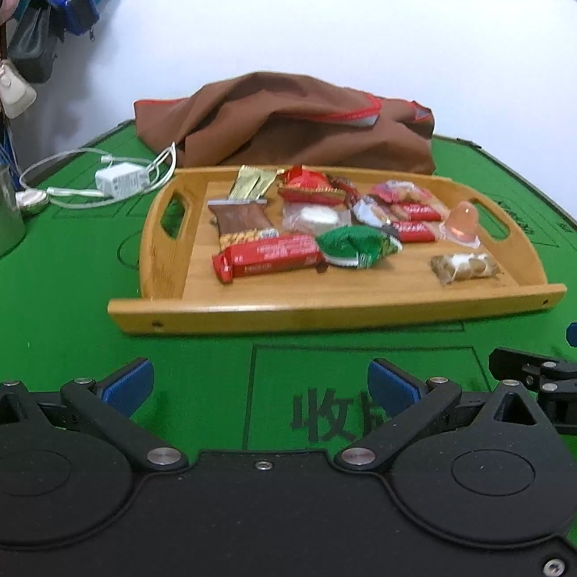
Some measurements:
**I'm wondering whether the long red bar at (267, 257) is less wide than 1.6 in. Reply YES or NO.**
YES

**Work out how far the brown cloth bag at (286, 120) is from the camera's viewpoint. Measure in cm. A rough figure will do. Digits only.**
37

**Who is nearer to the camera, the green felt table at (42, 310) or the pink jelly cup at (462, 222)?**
green felt table

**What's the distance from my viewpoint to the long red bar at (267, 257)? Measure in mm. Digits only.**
238

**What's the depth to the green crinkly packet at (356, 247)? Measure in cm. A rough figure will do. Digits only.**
24

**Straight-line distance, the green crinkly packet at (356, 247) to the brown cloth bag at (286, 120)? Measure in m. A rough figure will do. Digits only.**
0.22

